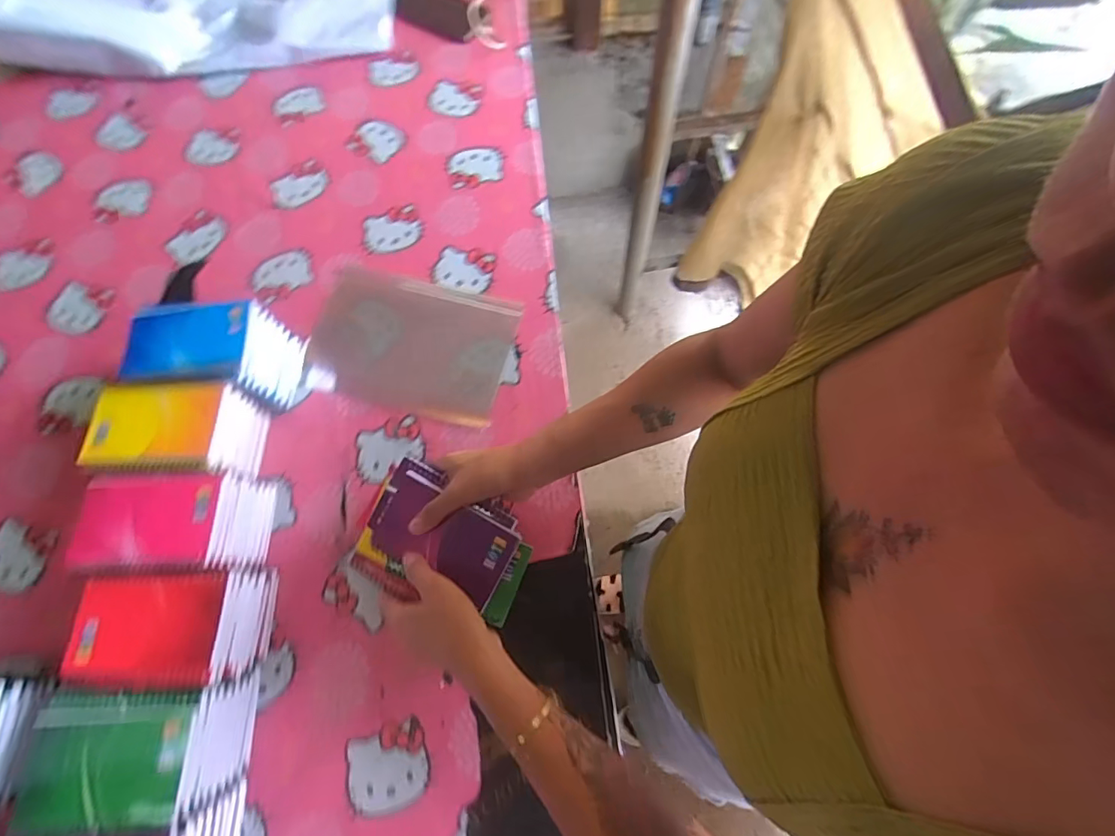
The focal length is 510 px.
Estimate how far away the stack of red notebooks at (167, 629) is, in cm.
48.9
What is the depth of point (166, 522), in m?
0.47
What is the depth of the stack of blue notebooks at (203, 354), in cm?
57.5
